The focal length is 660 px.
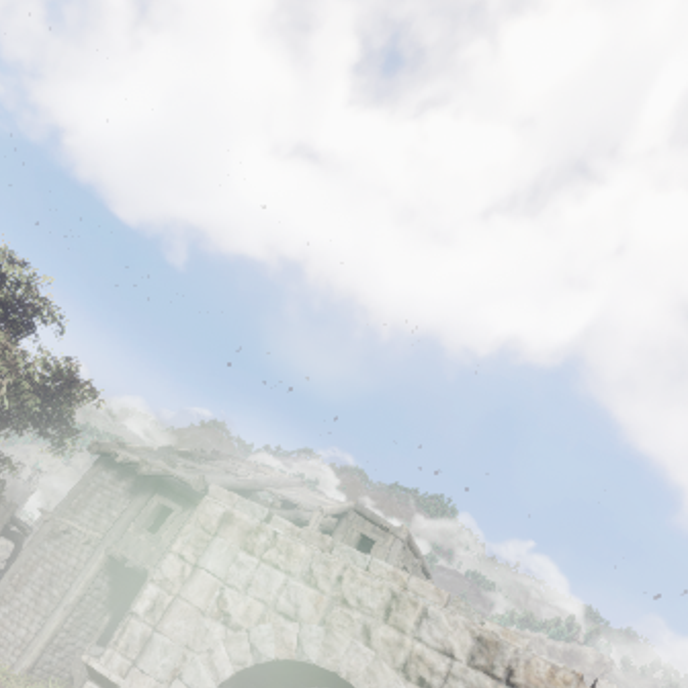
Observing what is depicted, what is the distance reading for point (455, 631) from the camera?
10.1 meters

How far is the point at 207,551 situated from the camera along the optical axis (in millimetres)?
11292

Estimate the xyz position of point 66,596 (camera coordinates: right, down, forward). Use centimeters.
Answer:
(-857, 789, 1889)

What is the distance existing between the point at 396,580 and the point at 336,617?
1.16 meters

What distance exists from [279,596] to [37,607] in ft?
40.6

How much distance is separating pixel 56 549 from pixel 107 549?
2.06 metres

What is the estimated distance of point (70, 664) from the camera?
19.2 metres

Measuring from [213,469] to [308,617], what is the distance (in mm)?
13717

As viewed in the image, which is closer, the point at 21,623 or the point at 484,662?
the point at 484,662

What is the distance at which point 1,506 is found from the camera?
956 inches

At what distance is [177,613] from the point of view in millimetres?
10643

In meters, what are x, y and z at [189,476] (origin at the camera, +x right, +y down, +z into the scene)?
(-5.12, 4.48, 20.83)

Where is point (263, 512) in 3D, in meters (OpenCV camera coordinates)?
(-1.54, 3.24, 11.88)

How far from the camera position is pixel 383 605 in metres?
10.5

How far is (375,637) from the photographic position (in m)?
10.2

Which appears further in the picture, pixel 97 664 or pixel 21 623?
pixel 21 623

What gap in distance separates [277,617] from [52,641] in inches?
464

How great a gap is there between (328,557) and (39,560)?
13759 millimetres

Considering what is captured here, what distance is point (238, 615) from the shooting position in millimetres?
10733

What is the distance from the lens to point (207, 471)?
74.8ft
